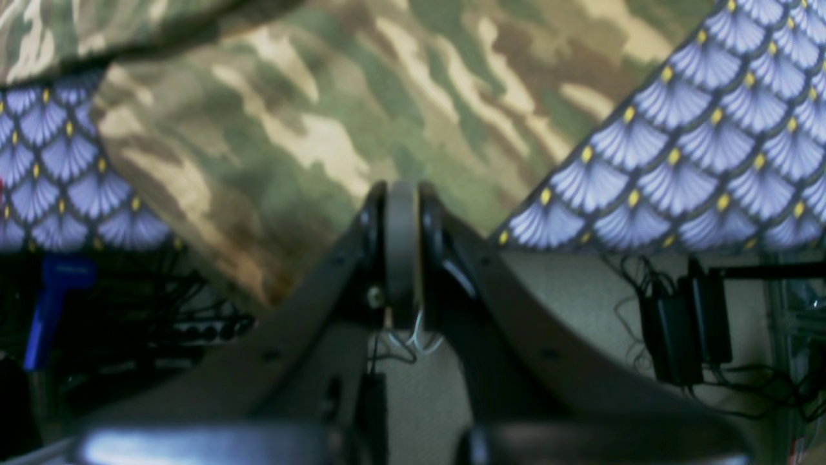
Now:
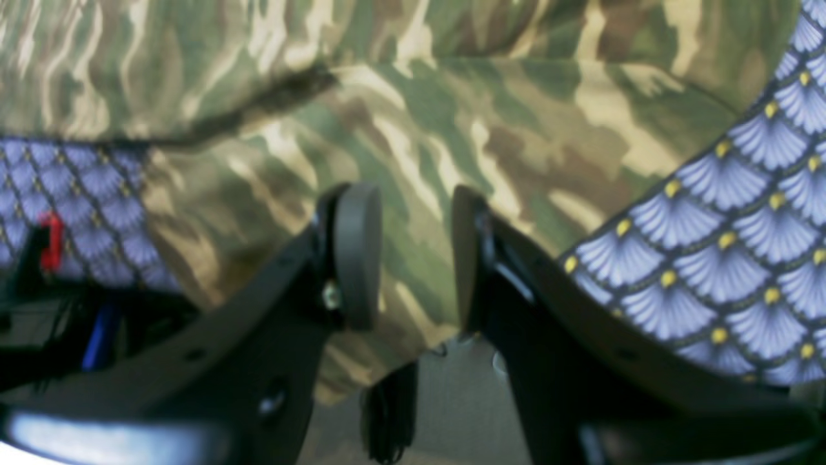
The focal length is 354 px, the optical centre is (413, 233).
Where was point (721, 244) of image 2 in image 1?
[713, 120]
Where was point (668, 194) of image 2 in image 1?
[664, 79]
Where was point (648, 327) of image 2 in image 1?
[663, 203]
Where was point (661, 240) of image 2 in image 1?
[663, 122]
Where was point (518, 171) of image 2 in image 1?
[528, 67]
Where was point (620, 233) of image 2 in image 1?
[627, 120]
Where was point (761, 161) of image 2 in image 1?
[732, 47]
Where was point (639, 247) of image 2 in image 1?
[645, 131]
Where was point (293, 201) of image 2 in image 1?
[292, 117]
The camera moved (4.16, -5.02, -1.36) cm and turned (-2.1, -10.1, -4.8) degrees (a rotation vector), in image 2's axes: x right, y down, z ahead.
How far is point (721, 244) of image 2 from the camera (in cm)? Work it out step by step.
In image 1: (713, 120)
Lens distortion: small
Corrected for the turn = (713, 120) rotated by (2.1, 10.1, 4.8) degrees = (858, 115)
Parallax in x = 858 - 721 = 137 px
Pixels from centre = 858 - 413 = 445 px
Depth = (focal length * move right - pixels from centre * move ahead) / parallax = (354 * 4.16 - 445 * (-1.36)) / 137 = (1472.64 - (-605.2)) / 137 = 2077.84 / 137 = 15.2 cm
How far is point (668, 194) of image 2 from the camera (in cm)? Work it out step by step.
In image 1: (664, 79)
Lens distortion: small
Corrected for the turn = (664, 79) rotated by (2.1, 10.1, 4.8) degrees = (794, 64)
Parallax in y = 64 - 194 = -130 px
Pixels from centre = 64 - 233 = -169 px
Depth = (focal length * move down - pixels from centre * move ahead) / parallax = (354 * (-5.02) - (-169) * (-1.36)) / (-130) = (-1777.08 - 229.84) / (-130) = -2006.92 / (-130) = 15.4 cm
